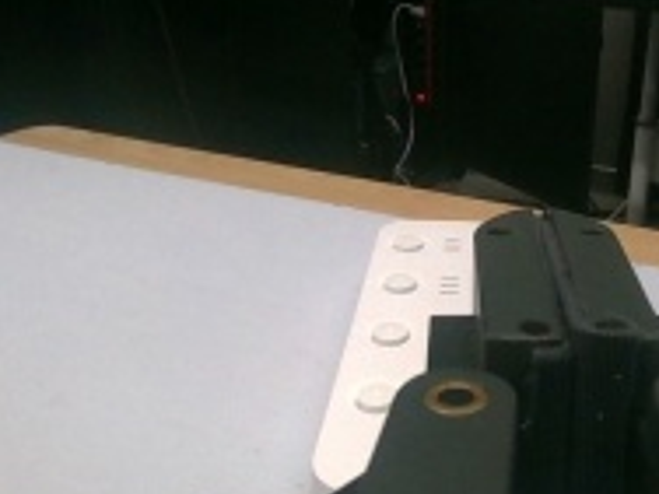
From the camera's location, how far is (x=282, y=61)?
1.782 metres

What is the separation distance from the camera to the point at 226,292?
41.6 centimetres

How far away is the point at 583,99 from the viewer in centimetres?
210.0

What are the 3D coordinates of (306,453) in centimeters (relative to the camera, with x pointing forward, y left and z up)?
(29.2, 0.7, -7.7)

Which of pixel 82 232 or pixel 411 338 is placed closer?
pixel 411 338

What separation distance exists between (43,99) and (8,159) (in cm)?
105.3

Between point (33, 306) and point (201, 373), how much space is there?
11.6 cm

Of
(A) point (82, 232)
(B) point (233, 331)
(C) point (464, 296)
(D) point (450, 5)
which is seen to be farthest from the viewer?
(D) point (450, 5)

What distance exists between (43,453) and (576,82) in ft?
6.710

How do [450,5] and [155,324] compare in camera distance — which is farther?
[450,5]

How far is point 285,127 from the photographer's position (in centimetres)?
185.2

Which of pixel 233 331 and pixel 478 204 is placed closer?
pixel 233 331

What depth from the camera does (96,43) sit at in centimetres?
162.6

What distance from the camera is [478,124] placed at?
2.338 metres

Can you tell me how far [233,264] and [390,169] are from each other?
189.2 cm

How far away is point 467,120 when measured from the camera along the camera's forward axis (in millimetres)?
2353

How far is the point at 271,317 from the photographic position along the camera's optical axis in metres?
0.387

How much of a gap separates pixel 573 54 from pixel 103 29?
1.235m

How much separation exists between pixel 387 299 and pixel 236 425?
0.081 m

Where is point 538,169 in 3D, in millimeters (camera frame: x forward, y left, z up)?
(2262, -639, 236)

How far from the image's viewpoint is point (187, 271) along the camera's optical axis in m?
0.439

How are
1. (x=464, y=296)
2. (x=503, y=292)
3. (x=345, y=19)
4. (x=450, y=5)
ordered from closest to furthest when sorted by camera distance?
(x=503, y=292) → (x=464, y=296) → (x=345, y=19) → (x=450, y=5)

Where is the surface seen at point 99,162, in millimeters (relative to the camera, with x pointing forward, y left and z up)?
(623, 173, 66)
